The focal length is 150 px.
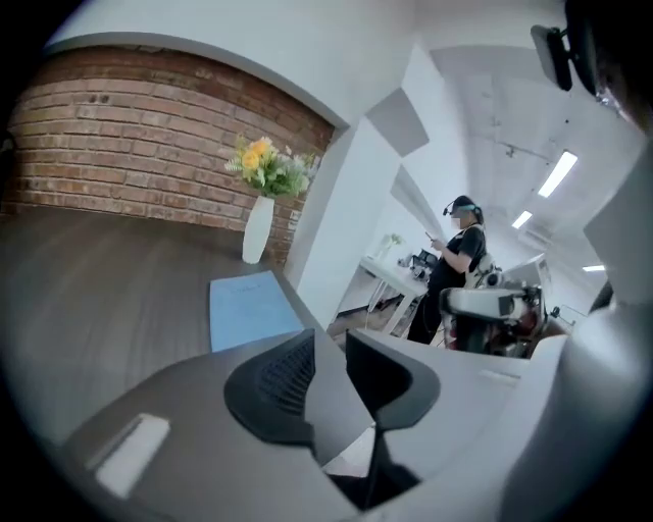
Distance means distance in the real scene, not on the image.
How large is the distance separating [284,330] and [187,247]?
1.318ft

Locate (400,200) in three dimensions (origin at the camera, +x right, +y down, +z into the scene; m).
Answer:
(0.715, -0.576, 1.398)

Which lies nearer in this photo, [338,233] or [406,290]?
[338,233]

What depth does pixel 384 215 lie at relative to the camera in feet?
4.331

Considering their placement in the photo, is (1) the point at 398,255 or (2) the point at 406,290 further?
(1) the point at 398,255

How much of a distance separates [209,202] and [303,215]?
46.1cm

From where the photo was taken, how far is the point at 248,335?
0.235 m

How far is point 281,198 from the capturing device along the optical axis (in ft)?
2.376

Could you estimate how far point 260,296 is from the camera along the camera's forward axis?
1.119ft

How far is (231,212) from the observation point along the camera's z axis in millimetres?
613

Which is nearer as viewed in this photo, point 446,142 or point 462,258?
point 462,258

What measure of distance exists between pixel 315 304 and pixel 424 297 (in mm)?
848

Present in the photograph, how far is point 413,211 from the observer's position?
161.9 centimetres

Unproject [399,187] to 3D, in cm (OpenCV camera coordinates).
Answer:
(63.1, -63.5, 123.2)

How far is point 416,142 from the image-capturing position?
68.6 cm

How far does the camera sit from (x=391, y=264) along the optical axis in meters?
1.444

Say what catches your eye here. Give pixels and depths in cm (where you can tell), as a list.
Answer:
- brick wall (133, 152)
- notebook (250, 311): 28.8 cm

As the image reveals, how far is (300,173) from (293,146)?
0.404m
